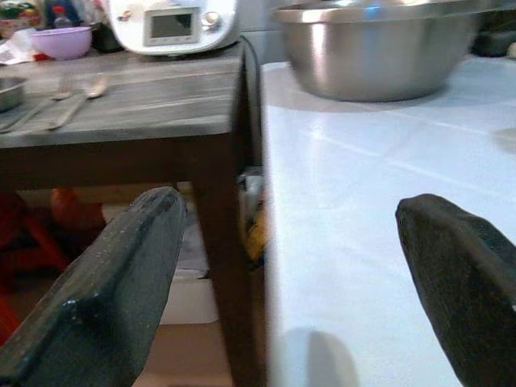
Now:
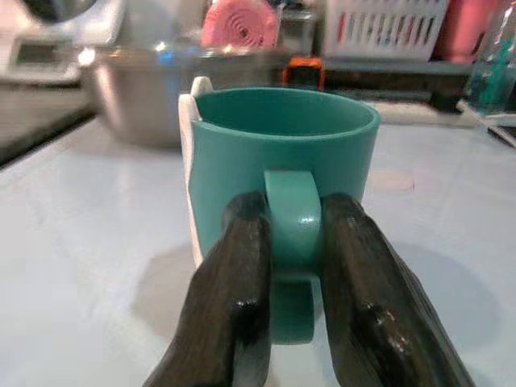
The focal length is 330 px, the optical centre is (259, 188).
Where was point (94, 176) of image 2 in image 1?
[354, 127]
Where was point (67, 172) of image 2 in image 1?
[325, 126]
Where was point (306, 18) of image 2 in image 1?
out of view
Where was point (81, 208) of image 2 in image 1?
[390, 152]
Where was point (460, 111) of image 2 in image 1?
out of view
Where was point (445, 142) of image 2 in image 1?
out of view
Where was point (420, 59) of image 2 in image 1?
out of view
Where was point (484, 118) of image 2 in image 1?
out of view
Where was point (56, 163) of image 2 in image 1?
[302, 119]
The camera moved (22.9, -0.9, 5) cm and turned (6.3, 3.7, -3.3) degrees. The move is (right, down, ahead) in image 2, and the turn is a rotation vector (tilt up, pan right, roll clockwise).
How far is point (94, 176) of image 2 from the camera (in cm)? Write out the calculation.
In image 1: (354, 127)
Lens distortion: small
With the camera's turn undone = (354, 127) rotated by (-6.3, -3.7, 3.3) degrees = (332, 169)
Disparity in x = 332 - 94 = 238 px
Pixels from centre = 332 - 259 = 73 px
Depth = (focal length * move right - pixels from centre * move ahead) / disparity = (330 * 22.9 - 73 * 5) / 238 = (7557 - 365) / 238 = 7192 / 238 = 30.2 cm
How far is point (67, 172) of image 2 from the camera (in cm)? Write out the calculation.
In image 1: (325, 126)
Lens distortion: small
With the camera's turn undone = (325, 126) rotated by (-6.3, -3.7, 3.3) degrees = (305, 167)
Disparity in x = 305 - 67 = 238 px
Pixels from centre = 305 - 259 = 46 px
Depth = (focal length * move right - pixels from centre * move ahead) / disparity = (330 * 22.9 - 46 * 5) / 238 = (7557 - 230) / 238 = 7327 / 238 = 30.8 cm
